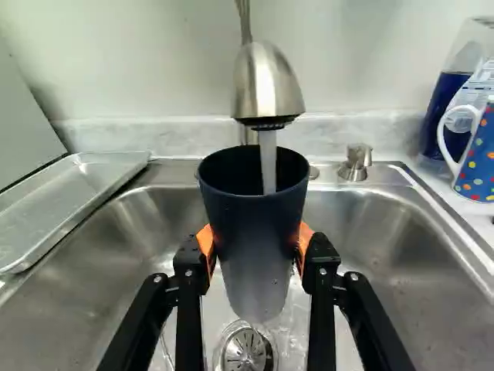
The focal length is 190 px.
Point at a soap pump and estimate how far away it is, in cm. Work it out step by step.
Location: (355, 162)
Edges: (349, 181), (363, 144)
Span in pixels = sqrt((363 - 349)^2 + (181 - 144)^2) = 40 px
Physical span ≈ 6.9 cm
Distance from the camera = focal length * physical span / span in pixels = 190 * 6.9 / 40 = 32.8 cm
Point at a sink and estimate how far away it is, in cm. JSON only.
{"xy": [409, 270], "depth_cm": 29.4}
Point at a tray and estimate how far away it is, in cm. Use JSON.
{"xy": [70, 200], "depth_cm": 35.8}
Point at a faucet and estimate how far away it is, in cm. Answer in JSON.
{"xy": [266, 84], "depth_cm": 11.7}
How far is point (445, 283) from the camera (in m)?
0.231
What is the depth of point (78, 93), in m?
0.435
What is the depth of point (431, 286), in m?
0.252
